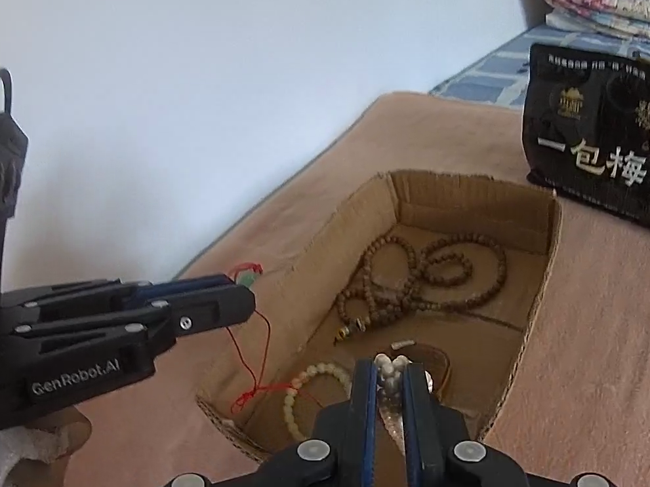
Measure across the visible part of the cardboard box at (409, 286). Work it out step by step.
Physical size ≈ 18.4 cm
Edge pixels: (298, 258), (532, 319)
Apparent size = √((532 - 298)² + (319 - 258)²) = 242 px
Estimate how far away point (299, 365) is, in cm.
30.1
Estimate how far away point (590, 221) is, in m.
0.346
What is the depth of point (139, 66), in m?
0.329
